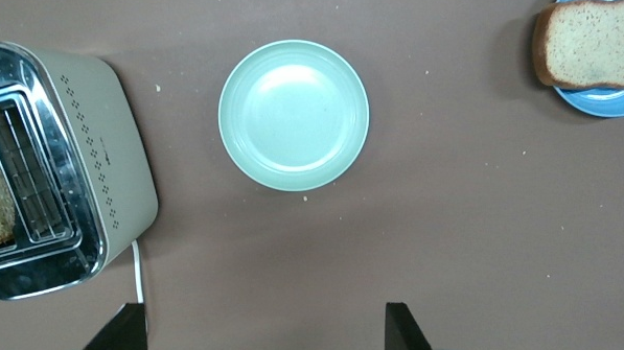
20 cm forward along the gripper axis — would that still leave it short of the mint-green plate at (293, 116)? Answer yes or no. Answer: yes
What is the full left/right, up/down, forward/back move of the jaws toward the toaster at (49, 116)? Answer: I'd say 21.7 cm to the left, 8.2 cm up and 21.9 cm forward.
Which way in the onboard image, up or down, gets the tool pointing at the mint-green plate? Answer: Up, in its own frame.
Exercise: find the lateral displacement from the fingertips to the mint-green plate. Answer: 1.0 cm to the right or so.
